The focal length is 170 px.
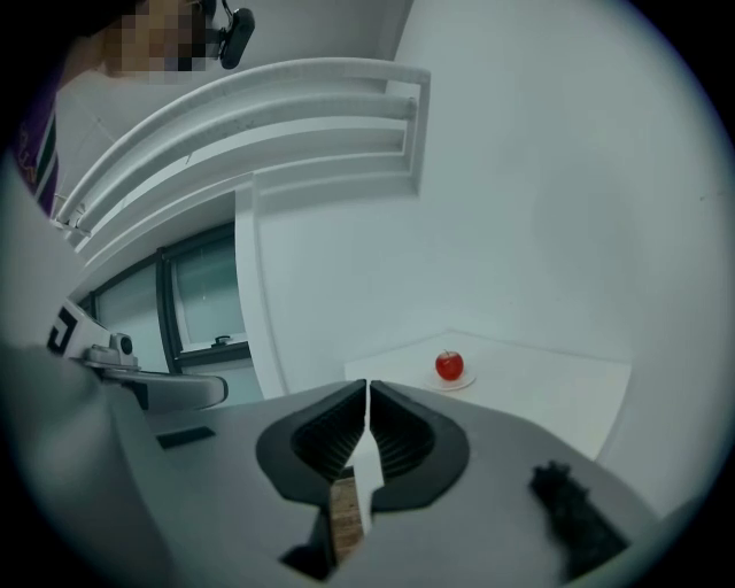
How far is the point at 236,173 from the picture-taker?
2.498ft

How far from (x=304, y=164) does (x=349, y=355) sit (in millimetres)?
1078

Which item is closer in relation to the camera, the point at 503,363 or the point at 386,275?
the point at 503,363

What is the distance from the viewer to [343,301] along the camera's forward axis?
0.82m

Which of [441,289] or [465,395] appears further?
[441,289]

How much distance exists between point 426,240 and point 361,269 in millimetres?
419

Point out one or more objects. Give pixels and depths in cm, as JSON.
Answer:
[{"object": "apple", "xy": [449, 366], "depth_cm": 44.7}]

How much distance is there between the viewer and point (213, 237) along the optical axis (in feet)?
3.06

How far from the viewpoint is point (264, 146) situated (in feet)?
2.34

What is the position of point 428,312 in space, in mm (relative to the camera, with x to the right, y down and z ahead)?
(326, 108, 910)

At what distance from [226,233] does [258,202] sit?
432 mm

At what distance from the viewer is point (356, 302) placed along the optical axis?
835 millimetres

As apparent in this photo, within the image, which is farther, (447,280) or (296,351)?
(447,280)

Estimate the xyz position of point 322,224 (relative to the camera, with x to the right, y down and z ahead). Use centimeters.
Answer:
(-23.6, -34.7, 82.8)

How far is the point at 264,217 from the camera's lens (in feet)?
2.54

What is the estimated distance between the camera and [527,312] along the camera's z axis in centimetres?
46.2

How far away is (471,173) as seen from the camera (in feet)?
1.80

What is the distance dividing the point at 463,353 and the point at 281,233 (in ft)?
3.20
